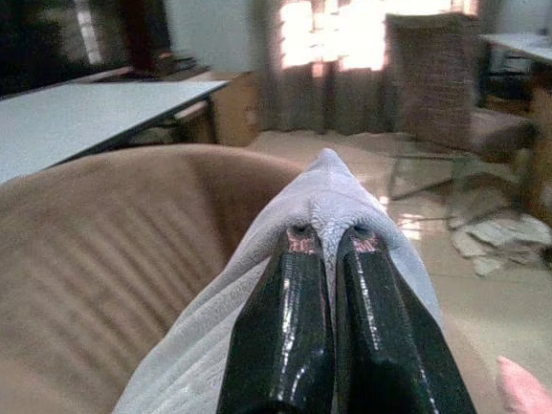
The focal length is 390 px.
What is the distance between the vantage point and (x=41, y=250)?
18.71 inches

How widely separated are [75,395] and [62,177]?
288mm

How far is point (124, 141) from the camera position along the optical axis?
0.803 metres

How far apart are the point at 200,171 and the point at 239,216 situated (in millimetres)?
108

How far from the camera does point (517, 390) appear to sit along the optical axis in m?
0.606

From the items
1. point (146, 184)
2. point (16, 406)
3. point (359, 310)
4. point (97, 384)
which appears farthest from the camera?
point (146, 184)

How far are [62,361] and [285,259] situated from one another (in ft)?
1.508

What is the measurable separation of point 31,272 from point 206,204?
0.989 feet

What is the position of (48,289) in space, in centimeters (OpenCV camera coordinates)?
(-25.9, 9.4, 45.8)

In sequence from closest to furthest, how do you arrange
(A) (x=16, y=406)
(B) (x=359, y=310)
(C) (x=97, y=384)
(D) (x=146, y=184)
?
(B) (x=359, y=310)
(A) (x=16, y=406)
(C) (x=97, y=384)
(D) (x=146, y=184)

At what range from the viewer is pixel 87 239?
1.721 ft

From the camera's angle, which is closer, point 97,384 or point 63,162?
point 97,384

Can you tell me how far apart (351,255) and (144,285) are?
54.1cm

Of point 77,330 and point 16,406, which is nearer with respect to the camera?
point 16,406

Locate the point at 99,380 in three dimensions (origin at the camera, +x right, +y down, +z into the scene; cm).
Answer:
(-20.7, 20.4, 47.2)

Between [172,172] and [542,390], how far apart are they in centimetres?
69.4

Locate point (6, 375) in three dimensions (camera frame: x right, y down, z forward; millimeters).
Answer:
(-251, 157, 379)

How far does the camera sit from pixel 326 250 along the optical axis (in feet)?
0.273

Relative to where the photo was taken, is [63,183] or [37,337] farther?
[63,183]

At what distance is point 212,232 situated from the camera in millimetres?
703

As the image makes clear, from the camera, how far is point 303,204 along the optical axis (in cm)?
10.2

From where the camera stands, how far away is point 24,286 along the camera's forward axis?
0.440 m

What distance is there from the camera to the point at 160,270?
600 mm
